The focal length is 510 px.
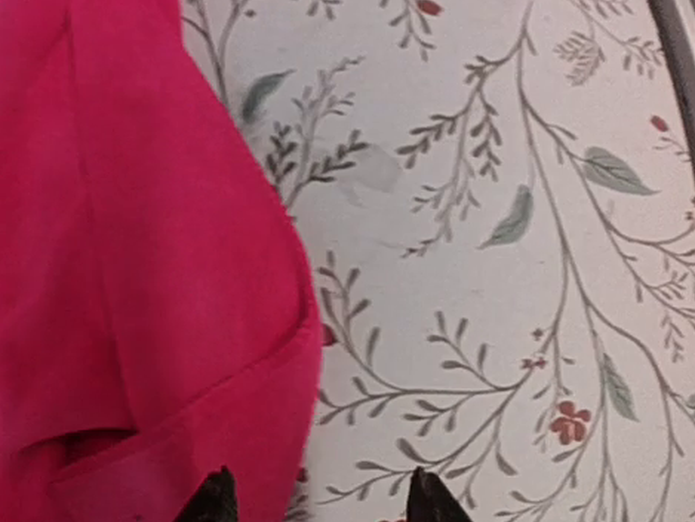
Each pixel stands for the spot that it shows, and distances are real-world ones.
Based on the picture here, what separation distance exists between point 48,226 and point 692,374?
0.259 metres

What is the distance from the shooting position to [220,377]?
16.3cm

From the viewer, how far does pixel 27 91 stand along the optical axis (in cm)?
17.9

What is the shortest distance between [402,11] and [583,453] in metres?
0.182

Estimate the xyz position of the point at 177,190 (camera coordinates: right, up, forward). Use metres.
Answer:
(-0.061, 0.025, 0.172)

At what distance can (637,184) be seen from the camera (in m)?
0.171

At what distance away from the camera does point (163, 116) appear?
176mm

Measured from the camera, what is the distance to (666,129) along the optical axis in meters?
0.171

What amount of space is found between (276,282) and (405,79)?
0.291 ft

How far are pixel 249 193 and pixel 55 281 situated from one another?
83 mm

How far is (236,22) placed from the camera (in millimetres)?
187

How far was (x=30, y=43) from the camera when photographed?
0.585 feet

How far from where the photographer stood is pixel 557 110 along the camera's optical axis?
175mm

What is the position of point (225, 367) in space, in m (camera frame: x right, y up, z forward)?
(-0.040, -0.036, 0.164)

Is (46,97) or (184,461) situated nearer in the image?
(184,461)

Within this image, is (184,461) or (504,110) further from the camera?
(504,110)

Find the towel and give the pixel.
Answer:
(104,263)
